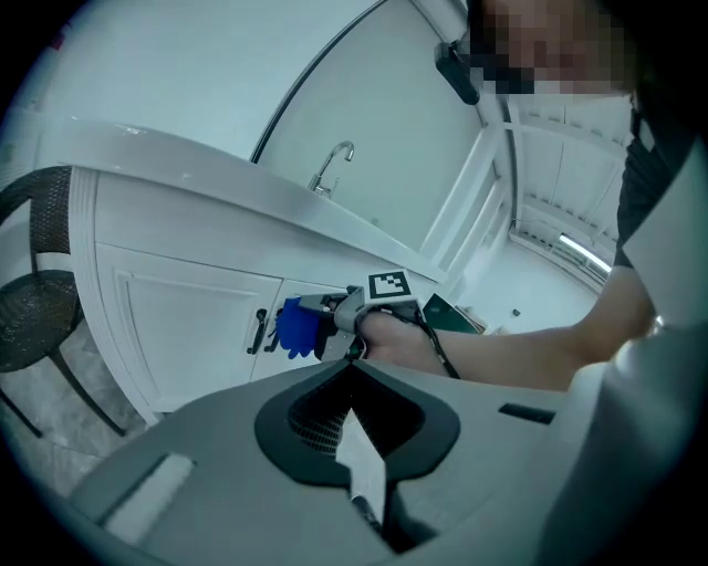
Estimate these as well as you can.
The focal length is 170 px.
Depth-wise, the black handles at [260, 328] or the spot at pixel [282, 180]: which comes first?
the spot at pixel [282, 180]
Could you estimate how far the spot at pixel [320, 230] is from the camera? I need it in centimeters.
23.8 centimetres
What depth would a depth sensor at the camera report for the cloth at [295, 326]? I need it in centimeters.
27.0 centimetres
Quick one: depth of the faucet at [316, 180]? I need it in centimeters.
61.2 centimetres
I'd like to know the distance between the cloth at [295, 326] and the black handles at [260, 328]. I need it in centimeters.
7.4 centimetres
